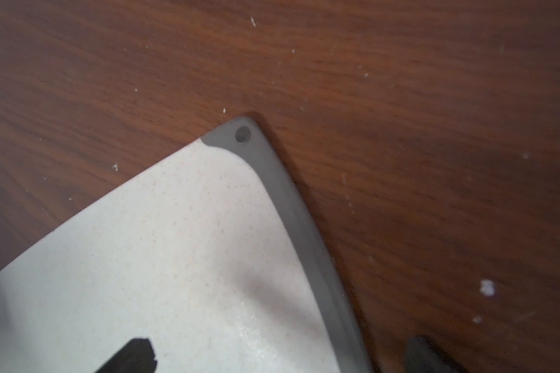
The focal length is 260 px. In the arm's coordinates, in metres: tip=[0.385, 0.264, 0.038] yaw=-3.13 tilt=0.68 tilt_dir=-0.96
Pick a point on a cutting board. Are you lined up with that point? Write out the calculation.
Cutting board: pixel (149, 263)
Where the gripper would land if lowered straight down: (291, 321)
Gap right in the image ~ -0.088 m
Gap up in the image ~ 0.018 m
Image right, in the arm's axes = (cos(yaw), sin(yaw)) = (cos(-3.13), sin(-3.13)) = (-1.000, -0.012)
Image up, in the arm's axes = (-sin(yaw), cos(yaw)) = (0.012, -1.000)
Move = gap right * image right + gap up * image up = -0.088 * (-1.000, -0.012) + 0.018 * (0.012, -1.000) = (0.088, -0.017) m
Goal = tip + move = (0.385, 0.264) + (0.088, -0.017) = (0.473, 0.247) m
Distance to move = sqrt(0.088**2 + (-0.017)**2) = 0.090 m
Lined up (within 0.02 m)? 0.090 >= 0.02, so no
